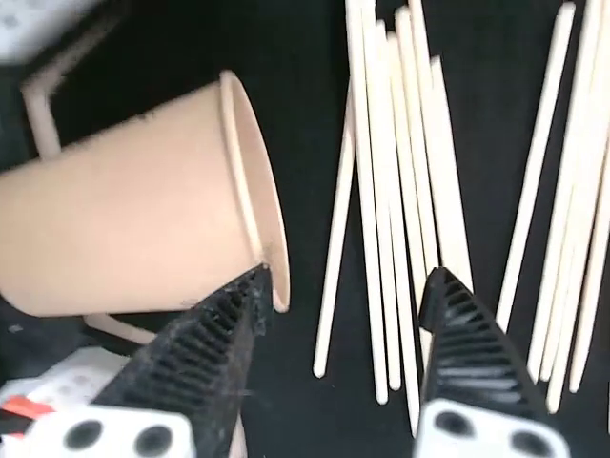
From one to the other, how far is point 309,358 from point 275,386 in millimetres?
22

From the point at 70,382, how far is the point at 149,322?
4.1 centimetres

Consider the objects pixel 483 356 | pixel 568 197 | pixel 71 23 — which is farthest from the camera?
pixel 568 197

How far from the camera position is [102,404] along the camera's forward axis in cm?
8.0

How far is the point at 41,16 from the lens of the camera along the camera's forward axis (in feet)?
0.504

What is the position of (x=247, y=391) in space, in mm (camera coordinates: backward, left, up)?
(-212, 26, -83)

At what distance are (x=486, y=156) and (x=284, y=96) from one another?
3.57 inches

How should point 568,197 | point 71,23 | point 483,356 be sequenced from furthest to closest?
point 568,197 > point 71,23 > point 483,356

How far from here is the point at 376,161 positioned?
18.3 centimetres

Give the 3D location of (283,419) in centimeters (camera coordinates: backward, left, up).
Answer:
(-21.9, 0.8, -9.9)

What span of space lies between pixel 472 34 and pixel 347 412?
0.183 m

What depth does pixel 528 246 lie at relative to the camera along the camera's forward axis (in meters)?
0.202

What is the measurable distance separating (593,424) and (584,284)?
88mm

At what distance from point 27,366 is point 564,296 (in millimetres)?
253

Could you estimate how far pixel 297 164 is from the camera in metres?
0.182

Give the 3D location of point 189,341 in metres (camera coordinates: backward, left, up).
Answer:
(-0.098, 0.025, -0.027)

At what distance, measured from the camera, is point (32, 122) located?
0.555 feet

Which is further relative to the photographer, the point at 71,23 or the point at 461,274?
the point at 461,274

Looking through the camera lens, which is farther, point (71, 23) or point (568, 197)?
point (568, 197)

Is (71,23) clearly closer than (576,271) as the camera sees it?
Yes

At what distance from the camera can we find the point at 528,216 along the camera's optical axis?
19.7 cm

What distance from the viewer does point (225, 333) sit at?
0.102 metres

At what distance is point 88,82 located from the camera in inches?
6.55
